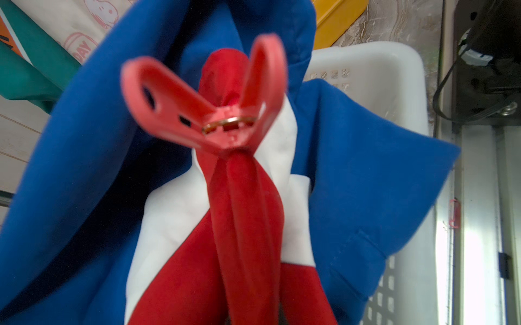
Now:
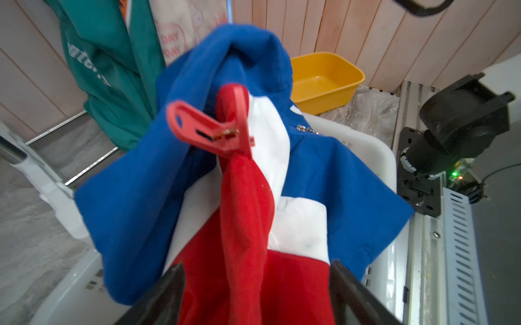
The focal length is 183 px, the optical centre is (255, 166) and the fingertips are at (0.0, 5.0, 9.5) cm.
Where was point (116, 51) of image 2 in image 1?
[50, 95]
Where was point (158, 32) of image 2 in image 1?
[69, 53]
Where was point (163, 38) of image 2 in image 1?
[76, 56]
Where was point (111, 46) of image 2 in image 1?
[39, 92]
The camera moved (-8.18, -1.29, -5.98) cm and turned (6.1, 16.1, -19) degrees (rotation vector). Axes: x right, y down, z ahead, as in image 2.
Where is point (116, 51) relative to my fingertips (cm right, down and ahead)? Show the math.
Match in image 1: (50, 95)
Lens distortion: small
Without the rotation = (50, 95) rotated by (-6.1, -16.1, 19) degrees = (-43, -6)
Disparity in x = -43 − 116 = -159 px
Pixels from centre = -43 − 255 = -298 px
Depth = (focal length × move right − pixels from centre × move ahead) / disparity = (183 × (-8.18) − (-298) × (-5.98)) / (-159) = (-1496.94 − 1782.04) / (-159) = -3278.98 / (-159) = 20.6 cm
Right of the camera ≈ -15.8 cm
Down from the camera ≈ -12.2 cm
From the fingertips = (right, down, depth) − fingertips = (-15.8, -12.2, 20.6) − (0.0, 5.0, 9.5) = (-15.8, -17.2, 11.1) cm
Is that point where the fingertips would close? no
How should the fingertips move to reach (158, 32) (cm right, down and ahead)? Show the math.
Match in image 1: (69, 53)
Lens distortion: small
Without the rotation = (69, 53) rotated by (-6.1, -16.1, 19) degrees = (18, -35)
Disparity in x = 18 − 158 = -140 px
Pixels from centre = 18 − 255 = -237 px
Depth = (focal length × move right − pixels from centre × move ahead) / disparity = (183 × (-8.18) − (-237) × (-5.98)) / (-140) = (-1496.94 − 1417.26) / (-140) = -2914.2 / (-140) = 20.8 cm
Right of the camera ≈ -11.1 cm
Down from the camera ≈ -14.3 cm
From the fingertips = (right, down, depth) − fingertips = (-11.1, -14.3, 20.8) − (0.0, 5.0, 9.5) = (-11.1, -19.3, 11.3) cm
Is that point where the fingertips would close? no
